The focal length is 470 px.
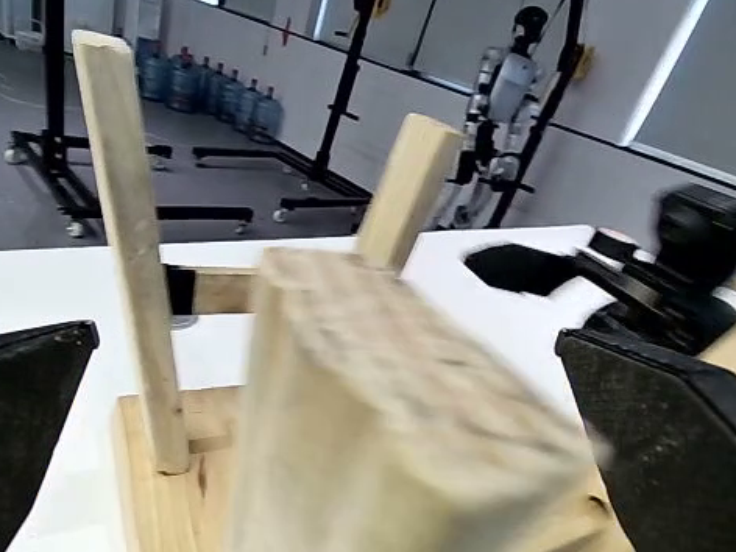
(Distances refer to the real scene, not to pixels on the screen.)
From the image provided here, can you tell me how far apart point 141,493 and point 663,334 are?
292 mm

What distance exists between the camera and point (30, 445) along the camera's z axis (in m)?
0.07

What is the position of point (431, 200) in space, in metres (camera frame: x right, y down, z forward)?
(0.026, -0.031, 0.201)

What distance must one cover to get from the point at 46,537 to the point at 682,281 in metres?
0.35

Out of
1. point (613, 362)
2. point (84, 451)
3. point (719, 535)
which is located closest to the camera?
point (719, 535)

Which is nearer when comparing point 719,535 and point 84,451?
point 719,535

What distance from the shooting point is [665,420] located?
0.231 ft

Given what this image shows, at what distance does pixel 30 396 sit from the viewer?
0.241 ft

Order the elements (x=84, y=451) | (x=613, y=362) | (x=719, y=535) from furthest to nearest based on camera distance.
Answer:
1. (x=84, y=451)
2. (x=613, y=362)
3. (x=719, y=535)

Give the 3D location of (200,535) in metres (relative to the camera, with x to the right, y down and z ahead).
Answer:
(-0.087, 0.136, 0.237)

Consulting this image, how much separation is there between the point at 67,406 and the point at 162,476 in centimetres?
20.9

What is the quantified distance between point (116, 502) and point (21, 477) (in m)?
0.22

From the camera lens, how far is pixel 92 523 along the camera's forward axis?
0.24 meters

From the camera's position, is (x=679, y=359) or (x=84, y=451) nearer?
(x=679, y=359)

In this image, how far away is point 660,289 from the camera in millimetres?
260

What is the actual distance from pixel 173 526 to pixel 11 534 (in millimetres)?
201

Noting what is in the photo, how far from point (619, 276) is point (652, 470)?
0.23 metres

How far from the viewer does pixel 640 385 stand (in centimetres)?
7.7

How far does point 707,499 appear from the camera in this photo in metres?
0.06

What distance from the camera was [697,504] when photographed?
0.06m

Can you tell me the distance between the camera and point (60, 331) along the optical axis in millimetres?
84

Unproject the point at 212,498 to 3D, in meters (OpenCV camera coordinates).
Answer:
(-0.086, 0.124, 0.253)
